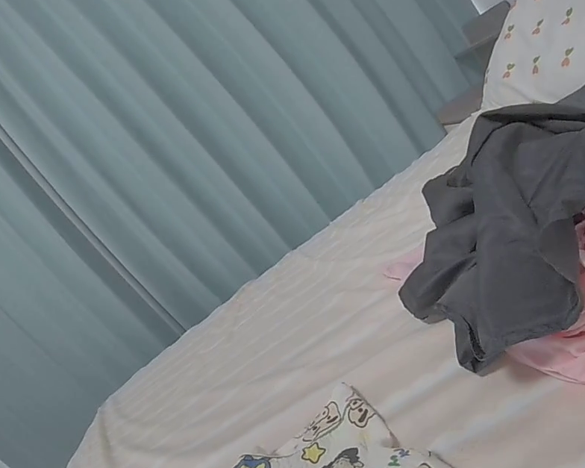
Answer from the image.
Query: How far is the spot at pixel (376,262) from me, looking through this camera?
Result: 65 centimetres
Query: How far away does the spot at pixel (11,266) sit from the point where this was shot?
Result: 152 centimetres
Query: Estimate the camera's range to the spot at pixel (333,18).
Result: 135 centimetres
